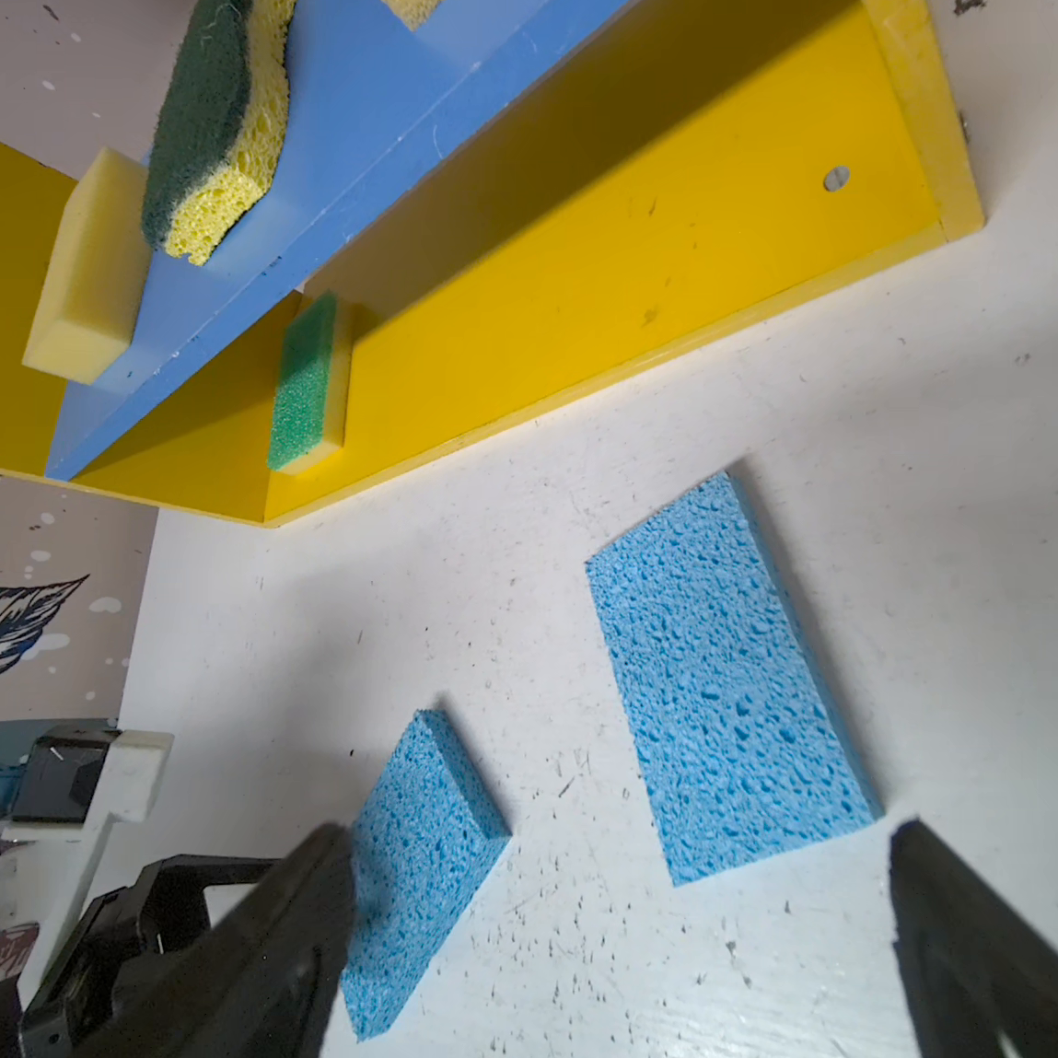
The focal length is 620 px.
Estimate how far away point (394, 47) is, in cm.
18.8
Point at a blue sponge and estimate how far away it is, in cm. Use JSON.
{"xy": [749, 766], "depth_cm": 20.6}
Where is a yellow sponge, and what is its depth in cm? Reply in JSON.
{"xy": [87, 309], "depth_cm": 30.4}
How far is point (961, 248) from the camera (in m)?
0.214
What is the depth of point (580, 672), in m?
0.275
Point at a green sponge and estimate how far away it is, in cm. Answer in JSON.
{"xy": [308, 424], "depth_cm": 42.5}
